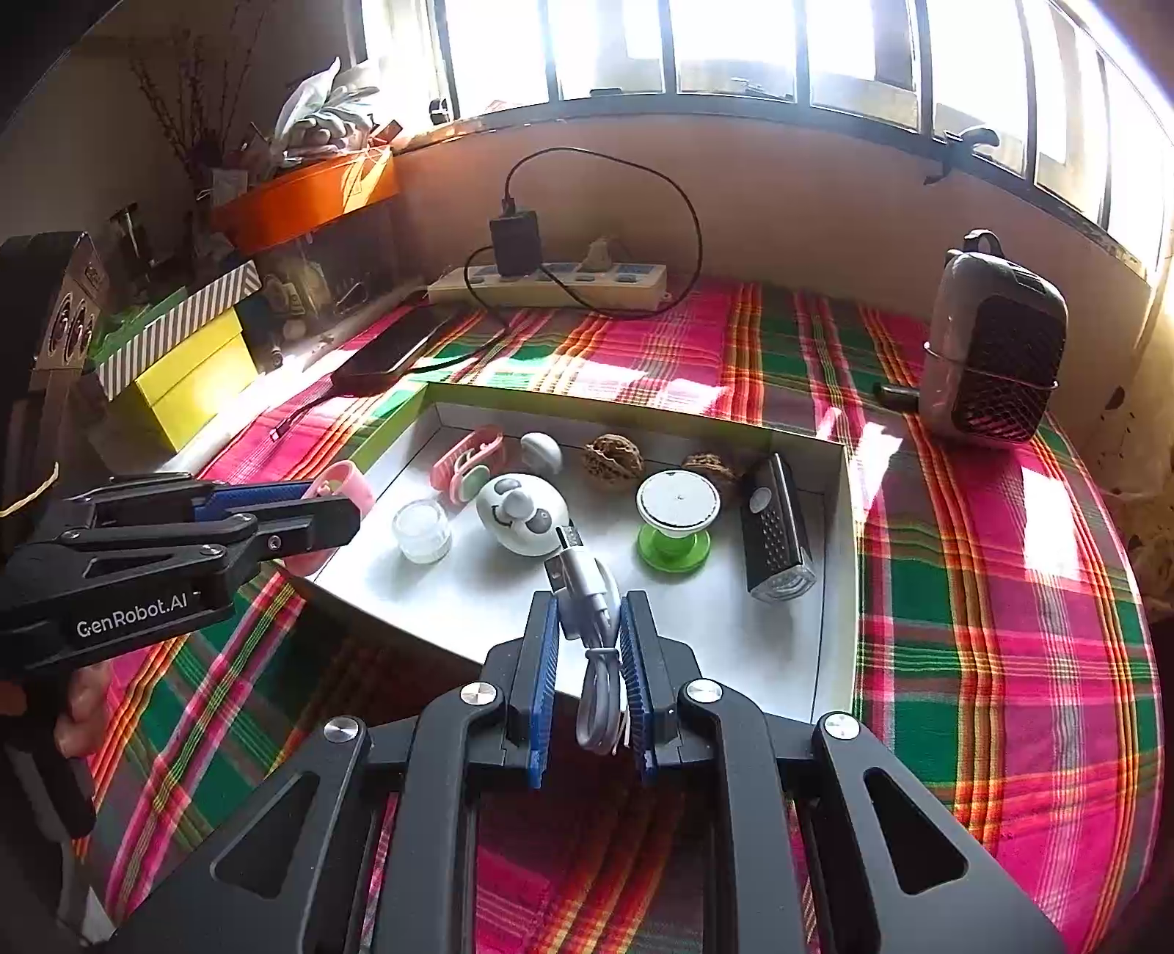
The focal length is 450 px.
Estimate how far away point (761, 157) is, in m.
0.345
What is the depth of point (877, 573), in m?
0.181
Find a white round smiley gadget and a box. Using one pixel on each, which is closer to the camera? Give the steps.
White round smiley gadget: pixel (519, 508), depth ≈ 19.7 cm
Box: pixel (213, 376), depth ≈ 35.8 cm
Depths: 19.7 < 35.8
Answer: white round smiley gadget
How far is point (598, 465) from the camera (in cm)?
21.5
